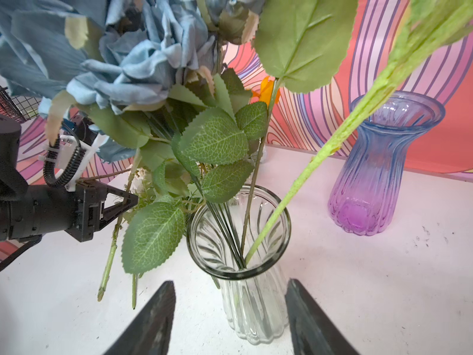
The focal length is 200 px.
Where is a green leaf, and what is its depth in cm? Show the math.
Pixel: (301, 46)
Opposite edges: (254, 46), (348, 46)
Span in the image = 348 - 254 = 94 px
Actual span ≈ 7.0 cm
Distance from the camera = focal length · actual span / span in the image = 200 · 7.0 / 94 = 14.9 cm
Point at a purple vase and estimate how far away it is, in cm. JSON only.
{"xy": [363, 198], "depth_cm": 32.7}
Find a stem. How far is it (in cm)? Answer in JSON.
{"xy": [278, 83], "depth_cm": 17.5}
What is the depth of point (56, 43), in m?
0.101
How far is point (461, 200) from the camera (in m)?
0.387
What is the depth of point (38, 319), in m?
0.378
